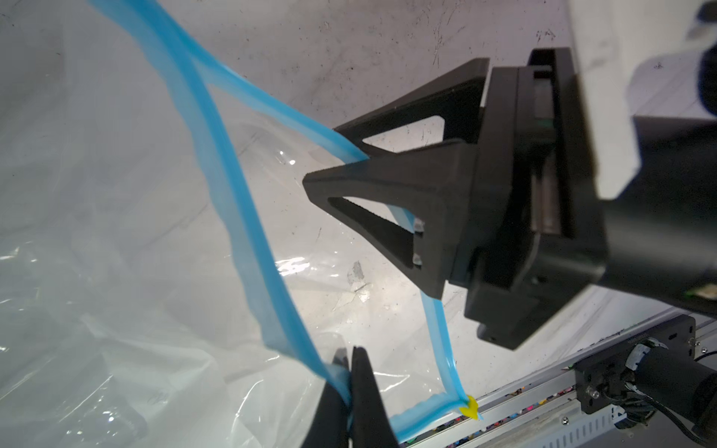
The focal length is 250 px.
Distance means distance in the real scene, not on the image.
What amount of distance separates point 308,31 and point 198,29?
0.083 meters

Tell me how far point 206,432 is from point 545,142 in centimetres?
32.2

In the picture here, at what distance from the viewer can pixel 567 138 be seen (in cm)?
7.1

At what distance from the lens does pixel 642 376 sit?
0.322 m

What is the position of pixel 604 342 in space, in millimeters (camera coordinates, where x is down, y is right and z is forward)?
(150, 332, 332)

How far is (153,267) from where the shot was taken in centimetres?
20.6

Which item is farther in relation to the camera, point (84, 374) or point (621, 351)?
point (621, 351)

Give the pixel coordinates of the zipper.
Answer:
(242, 217)

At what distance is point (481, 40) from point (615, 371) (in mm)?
419

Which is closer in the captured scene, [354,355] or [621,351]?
[354,355]

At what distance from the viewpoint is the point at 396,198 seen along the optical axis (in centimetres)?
8.8

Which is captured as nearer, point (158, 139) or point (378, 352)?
point (158, 139)

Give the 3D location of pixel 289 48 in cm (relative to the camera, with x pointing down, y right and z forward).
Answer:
(-13.1, -5.1, 20.6)

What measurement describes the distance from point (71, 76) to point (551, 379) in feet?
1.814

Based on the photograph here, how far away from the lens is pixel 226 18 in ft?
0.637

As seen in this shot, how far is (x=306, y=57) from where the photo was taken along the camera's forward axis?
0.689ft

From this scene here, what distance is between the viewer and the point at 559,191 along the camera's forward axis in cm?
6.5

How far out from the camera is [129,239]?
0.654 feet
